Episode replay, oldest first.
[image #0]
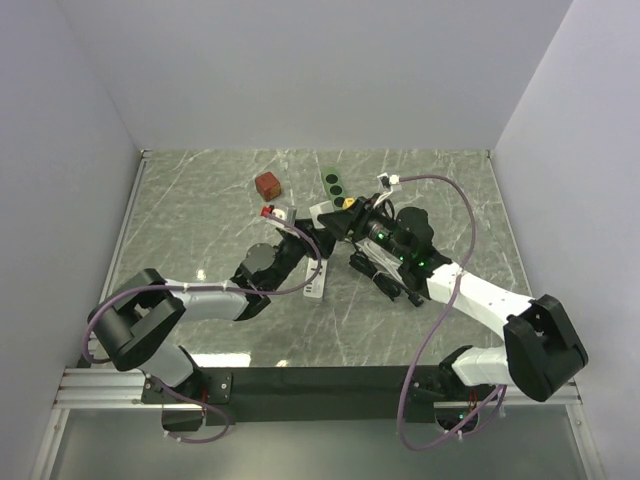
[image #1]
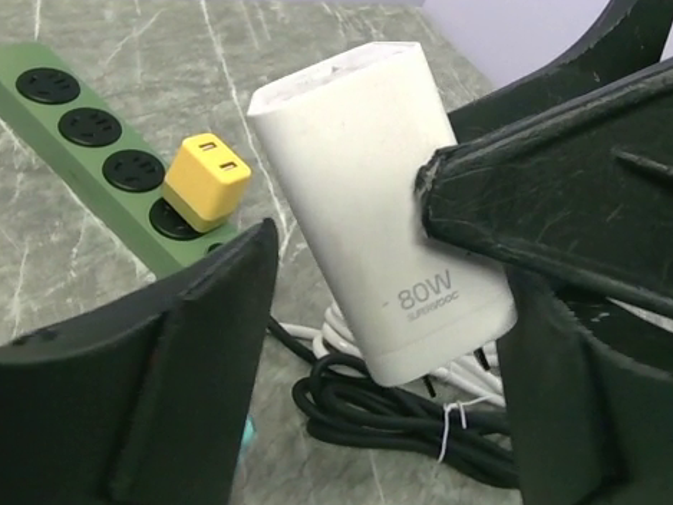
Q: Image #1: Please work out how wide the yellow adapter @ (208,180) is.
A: 0.048 m
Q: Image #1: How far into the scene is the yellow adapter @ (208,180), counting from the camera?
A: 0.319 m
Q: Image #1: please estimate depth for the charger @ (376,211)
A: 0.096 m
